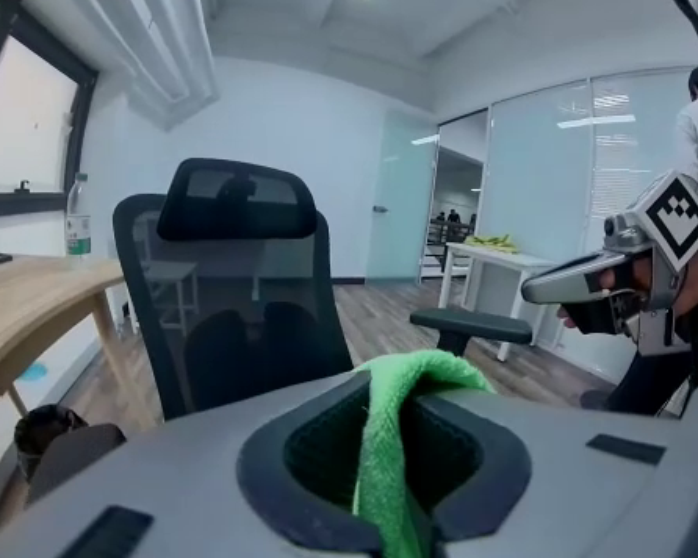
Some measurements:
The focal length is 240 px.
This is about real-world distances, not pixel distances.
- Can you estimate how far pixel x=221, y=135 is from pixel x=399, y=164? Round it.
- Best guess: 214 cm.
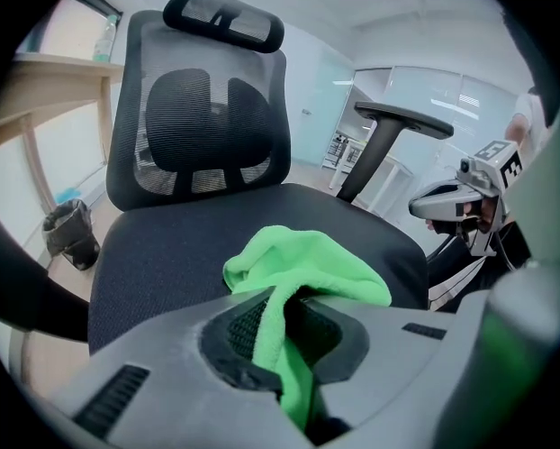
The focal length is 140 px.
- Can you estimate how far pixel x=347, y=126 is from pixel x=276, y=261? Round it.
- Best guess: 360 cm.
